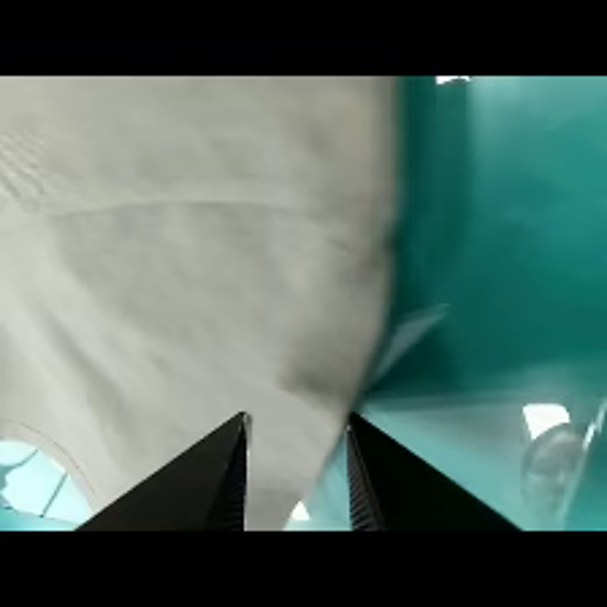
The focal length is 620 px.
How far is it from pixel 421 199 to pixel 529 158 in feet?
0.075

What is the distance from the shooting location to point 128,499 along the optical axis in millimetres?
113

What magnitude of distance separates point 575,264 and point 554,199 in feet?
0.052

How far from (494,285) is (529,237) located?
1.3cm

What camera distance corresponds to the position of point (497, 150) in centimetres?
13.0

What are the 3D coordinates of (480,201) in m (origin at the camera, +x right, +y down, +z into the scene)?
(0.046, -0.029, 0.132)

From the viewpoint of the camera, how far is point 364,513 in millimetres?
137

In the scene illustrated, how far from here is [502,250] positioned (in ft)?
0.443

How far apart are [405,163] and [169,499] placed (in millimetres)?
85

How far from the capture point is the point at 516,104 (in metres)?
0.124

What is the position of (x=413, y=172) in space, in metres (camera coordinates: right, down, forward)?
(0.032, -0.036, 0.134)

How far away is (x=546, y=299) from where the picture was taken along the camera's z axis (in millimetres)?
138

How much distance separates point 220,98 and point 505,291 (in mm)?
79

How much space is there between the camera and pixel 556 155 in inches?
4.95

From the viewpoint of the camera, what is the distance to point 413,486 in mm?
123

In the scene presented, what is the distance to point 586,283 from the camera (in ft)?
0.450

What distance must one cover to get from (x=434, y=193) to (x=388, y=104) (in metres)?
0.021

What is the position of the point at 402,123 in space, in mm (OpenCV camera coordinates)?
(29, -45, 130)
